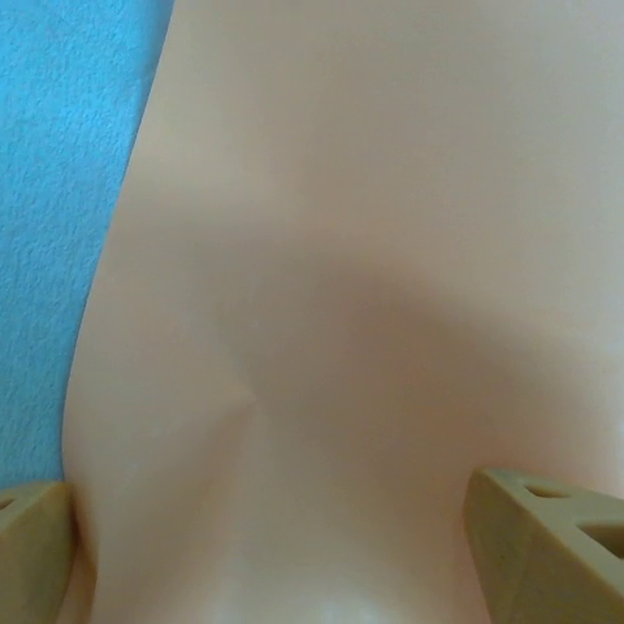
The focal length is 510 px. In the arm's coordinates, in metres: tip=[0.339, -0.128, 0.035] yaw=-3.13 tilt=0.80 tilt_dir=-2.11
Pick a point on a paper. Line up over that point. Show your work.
Paper: at (368, 260)
Going straight down, the gripper lands at: (238, 486)
Gap right in the image ≈ 0.023 m
Gap up in the image ≈ 0.047 m
Image right, in the arm's axes = (cos(yaw), sin(yaw)) = (cos(-3.13), sin(-3.13)) = (-1.000, -0.012)
Image up, in the arm's axes = (-sin(yaw), cos(yaw)) = (0.012, -1.000)
Move = gap right × image right + gap up × image up = 0.023 × (-1.000, -0.012) + 0.047 × (0.012, -1.000) = (-0.022, -0.047) m
Target = tip + move = (0.339, -0.128) + (-0.022, -0.047) = (0.317, -0.175) m
Length of the move = √((-0.022)² + (-0.047)²) = 0.052 m
Already lined up (within 0.02 m)? 0.052 ≥ 0.02, so no
